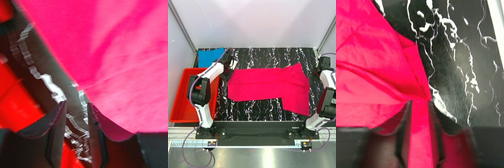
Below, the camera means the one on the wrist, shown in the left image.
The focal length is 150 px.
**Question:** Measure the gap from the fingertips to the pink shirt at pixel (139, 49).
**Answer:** 8.6 centimetres

